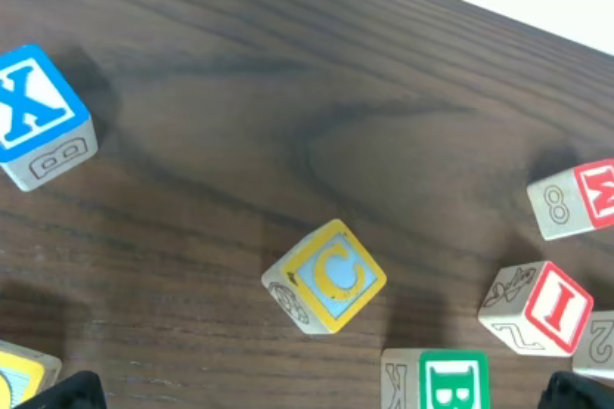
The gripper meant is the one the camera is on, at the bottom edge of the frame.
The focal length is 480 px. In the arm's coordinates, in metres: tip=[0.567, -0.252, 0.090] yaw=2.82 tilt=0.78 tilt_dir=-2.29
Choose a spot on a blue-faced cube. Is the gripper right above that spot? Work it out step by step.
Blue-faced cube: at (15, 101)
Spot straight below the gripper: (227, 379)
Error right in the picture ≈ -0.075 m
Error up in the picture ≈ 0.083 m
Picture right, in the arm's axes = (cos(yaw), sin(yaw)) = (cos(2.82), sin(2.82)) = (-0.949, 0.316)
Picture up, in the arm's axes = (-sin(yaw), cos(yaw)) = (-0.316, -0.949)
Move = error right × picture right + error up × picture up = -0.075 × (-0.949, 0.316) + 0.083 × (-0.316, -0.949) = (0.045, -0.102) m
Goal = tip + move = (0.567, -0.252) + (0.045, -0.102) = (0.612, -0.354) m
Length of the move = √(0.045² + (-0.102)²) = 0.111 m
Lined up (within 0.02 m)? 0.111 ≥ 0.02, so no
